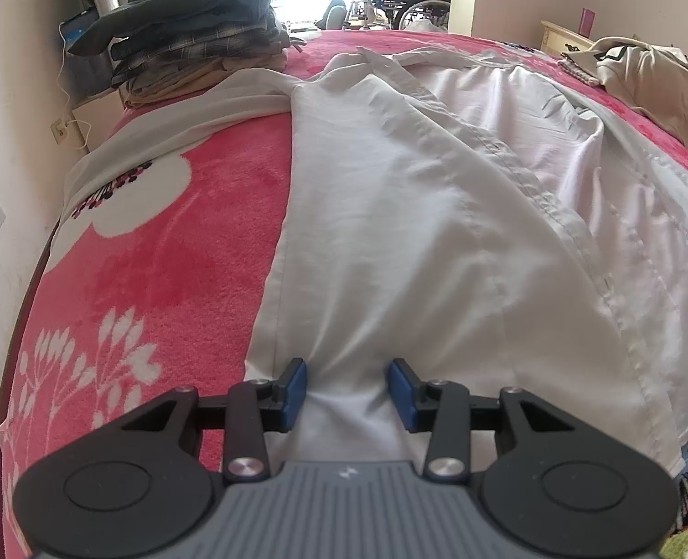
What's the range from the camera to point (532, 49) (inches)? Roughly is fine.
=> 25
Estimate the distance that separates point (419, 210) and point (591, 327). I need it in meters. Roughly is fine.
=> 0.12
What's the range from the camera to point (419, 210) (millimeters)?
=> 205
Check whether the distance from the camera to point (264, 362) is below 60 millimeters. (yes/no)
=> no
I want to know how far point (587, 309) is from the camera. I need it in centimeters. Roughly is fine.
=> 15
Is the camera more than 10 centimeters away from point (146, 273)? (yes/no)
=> yes
